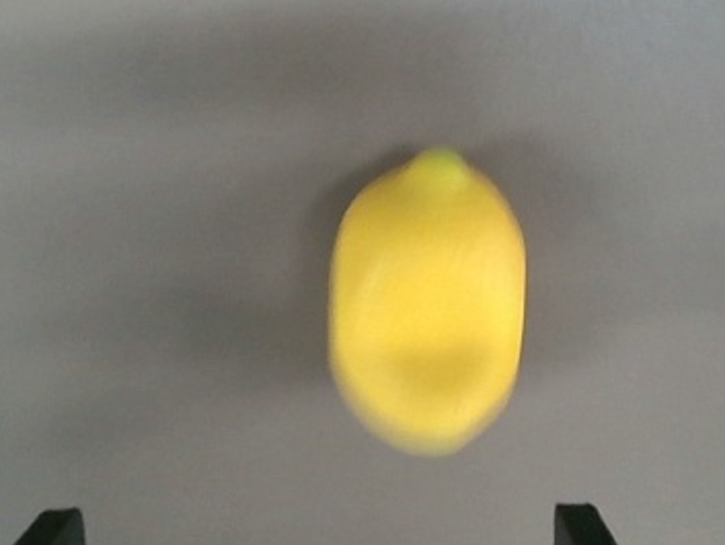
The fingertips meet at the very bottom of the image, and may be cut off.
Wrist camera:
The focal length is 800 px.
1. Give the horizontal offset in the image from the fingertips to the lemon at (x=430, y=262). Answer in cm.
Probably 2.7 centimetres right.
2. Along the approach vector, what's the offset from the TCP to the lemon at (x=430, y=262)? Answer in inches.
About 2.3 inches, forward only.
